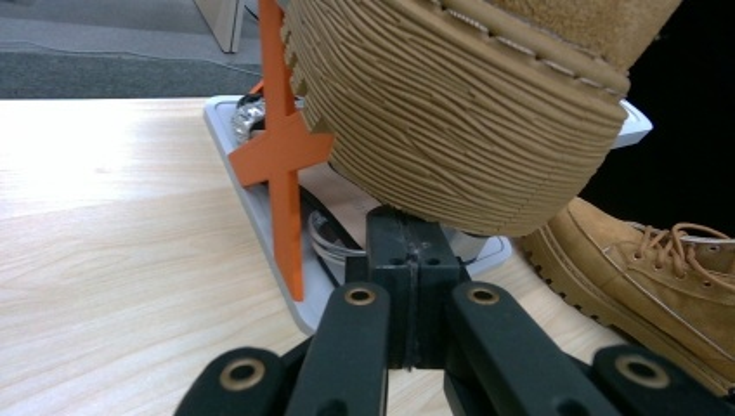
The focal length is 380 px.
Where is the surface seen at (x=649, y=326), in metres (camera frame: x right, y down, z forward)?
(0.261, 0.110, 0.345)

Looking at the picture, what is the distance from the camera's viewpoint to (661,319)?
330 mm

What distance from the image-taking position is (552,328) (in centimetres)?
35.0

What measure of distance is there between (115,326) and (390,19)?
0.229 m

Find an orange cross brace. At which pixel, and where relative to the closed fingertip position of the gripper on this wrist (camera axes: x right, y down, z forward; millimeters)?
(279,146), offset (-64, -46, 121)

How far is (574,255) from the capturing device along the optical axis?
1.186 feet

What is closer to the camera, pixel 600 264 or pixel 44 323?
pixel 44 323

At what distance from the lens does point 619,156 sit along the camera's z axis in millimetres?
927

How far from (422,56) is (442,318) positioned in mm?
65

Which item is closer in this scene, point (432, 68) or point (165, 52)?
point (432, 68)

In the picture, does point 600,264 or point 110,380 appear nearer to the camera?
point 110,380

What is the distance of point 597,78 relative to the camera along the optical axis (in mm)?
100

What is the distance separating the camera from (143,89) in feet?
4.071

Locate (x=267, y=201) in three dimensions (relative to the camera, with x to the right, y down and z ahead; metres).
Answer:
(-0.080, -0.005, 0.305)

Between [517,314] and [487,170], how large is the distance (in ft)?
0.175

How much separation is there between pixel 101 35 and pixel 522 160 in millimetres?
1701

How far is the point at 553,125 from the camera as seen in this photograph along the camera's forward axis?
10.2 centimetres

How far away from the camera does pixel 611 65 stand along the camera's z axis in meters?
0.102
